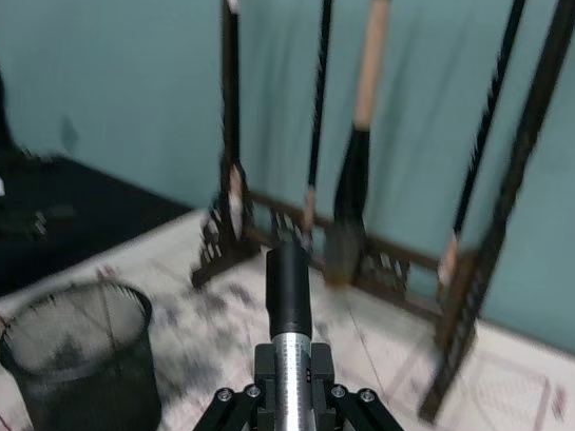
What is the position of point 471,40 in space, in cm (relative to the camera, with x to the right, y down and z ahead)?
(14.6, -14.0, 33.7)

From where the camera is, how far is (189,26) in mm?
476

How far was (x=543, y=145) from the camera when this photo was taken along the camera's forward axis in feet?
1.12

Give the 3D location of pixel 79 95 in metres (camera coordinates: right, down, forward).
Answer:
(-0.326, -0.189, 0.641)

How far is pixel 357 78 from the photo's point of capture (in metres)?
0.40

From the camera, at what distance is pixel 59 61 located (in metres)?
0.63

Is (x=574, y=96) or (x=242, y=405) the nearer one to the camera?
(x=242, y=405)

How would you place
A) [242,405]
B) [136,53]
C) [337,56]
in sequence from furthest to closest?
1. [136,53]
2. [337,56]
3. [242,405]

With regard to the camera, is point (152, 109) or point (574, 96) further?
point (152, 109)

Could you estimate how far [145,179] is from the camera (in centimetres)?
63.7

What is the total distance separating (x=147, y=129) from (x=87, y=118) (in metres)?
0.14

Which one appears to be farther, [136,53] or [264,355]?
[136,53]

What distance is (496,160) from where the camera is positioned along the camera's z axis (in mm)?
366

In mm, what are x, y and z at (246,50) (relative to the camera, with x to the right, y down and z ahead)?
(-45, -179, 450)

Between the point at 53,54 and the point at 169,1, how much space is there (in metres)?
0.27

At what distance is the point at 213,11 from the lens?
450mm

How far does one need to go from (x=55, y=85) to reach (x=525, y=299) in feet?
2.38

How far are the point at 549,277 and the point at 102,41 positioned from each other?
0.60 meters

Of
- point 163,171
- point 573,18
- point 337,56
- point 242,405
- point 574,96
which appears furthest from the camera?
point 163,171

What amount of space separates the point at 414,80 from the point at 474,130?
0.222 feet

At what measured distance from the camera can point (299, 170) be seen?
47.9 cm

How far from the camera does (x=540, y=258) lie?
38.0 cm

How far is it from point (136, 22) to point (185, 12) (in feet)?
0.28
